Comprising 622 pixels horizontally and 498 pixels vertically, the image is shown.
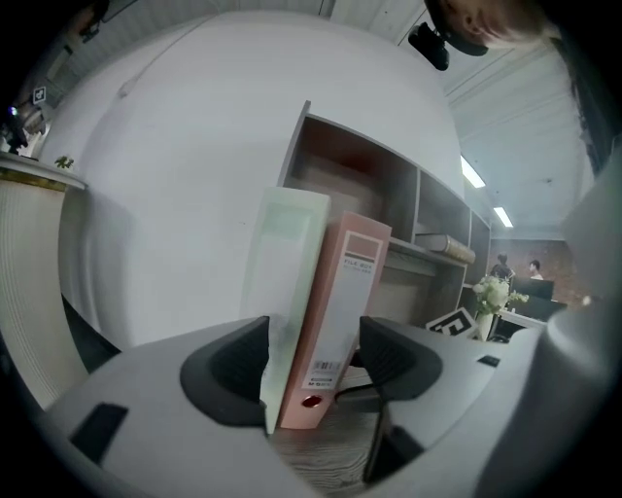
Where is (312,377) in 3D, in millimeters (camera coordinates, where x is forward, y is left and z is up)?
(132, 0, -146)

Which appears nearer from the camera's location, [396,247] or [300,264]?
[300,264]

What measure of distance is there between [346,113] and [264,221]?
564mm

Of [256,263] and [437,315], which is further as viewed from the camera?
[437,315]

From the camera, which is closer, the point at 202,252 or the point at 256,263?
the point at 256,263

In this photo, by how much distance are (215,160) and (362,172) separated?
0.434 meters

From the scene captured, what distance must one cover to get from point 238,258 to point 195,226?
153 millimetres

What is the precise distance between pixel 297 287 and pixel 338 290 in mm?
41

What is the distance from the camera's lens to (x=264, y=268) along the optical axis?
0.386 ft

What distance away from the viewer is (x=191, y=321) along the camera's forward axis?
0.341 meters

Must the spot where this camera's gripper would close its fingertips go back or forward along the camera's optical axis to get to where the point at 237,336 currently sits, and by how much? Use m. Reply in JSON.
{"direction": "back", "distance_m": 0.055}

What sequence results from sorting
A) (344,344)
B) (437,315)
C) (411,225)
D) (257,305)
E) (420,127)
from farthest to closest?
(420,127)
(437,315)
(411,225)
(344,344)
(257,305)

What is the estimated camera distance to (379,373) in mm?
61

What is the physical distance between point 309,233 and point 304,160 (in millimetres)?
349

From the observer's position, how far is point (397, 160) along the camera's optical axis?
30.6 cm

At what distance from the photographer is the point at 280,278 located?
118 mm

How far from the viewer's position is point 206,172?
0.335 metres

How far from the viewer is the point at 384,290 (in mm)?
443

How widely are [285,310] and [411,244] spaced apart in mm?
319

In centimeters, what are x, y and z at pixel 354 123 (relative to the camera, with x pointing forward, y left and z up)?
(41.5, -14.6, 43.9)

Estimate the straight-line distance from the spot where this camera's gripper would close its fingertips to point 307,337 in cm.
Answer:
4.4

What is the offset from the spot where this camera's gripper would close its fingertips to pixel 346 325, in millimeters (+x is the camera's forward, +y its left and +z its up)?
(28, -26, -26)

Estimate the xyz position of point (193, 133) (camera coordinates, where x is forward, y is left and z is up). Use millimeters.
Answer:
(314, 373, 359)

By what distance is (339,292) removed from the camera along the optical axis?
0.135 meters

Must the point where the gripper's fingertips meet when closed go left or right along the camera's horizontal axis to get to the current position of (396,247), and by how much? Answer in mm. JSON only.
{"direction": "right", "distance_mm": 202}

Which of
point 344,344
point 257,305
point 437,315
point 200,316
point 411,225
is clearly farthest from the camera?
point 437,315

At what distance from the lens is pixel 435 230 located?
0.488 metres
